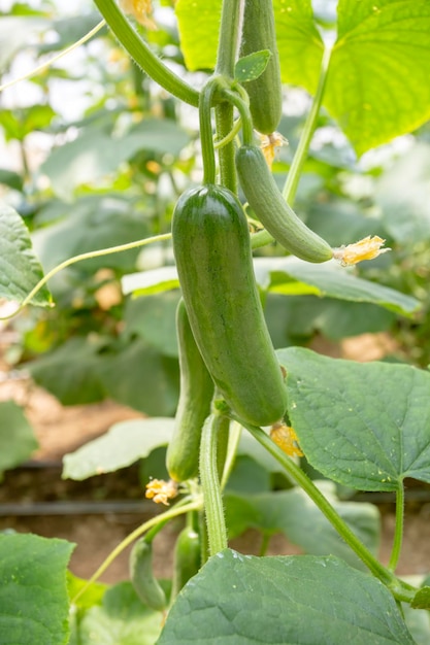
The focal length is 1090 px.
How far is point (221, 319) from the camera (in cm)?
60.1
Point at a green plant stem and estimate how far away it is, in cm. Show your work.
Pixel: (300, 149)
Edge pixels: (261, 246), (329, 48)
Size in pixels = √((329 - 261)² + (246 - 48)²) = 209 px
Real size ≈ 15.0 cm
Depth = focal length · real size / size in pixels = 1090 · 15.0 / 209 = 78.2 cm
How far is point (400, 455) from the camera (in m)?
0.700
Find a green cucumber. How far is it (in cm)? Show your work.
Pixel: (226, 302)
Edge pixels: (195, 189), (259, 423)
Size in pixels = √((259 - 195)² + (423 - 189)²) = 243 px
Real size ≈ 13.5 cm
Depth = focal length · real size / size in pixels = 1090 · 13.5 / 243 = 60.6 cm
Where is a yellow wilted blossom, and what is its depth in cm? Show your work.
Pixel: (360, 250)
Edge pixels: (334, 258), (384, 243)
Size in pixels = √((384 - 334)² + (258 - 243)²) = 52 px
Real size ≈ 3.0 cm
Depth = focal length · real size / size in pixels = 1090 · 3.0 / 52 = 62.9 cm
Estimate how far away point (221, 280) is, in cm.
59.7
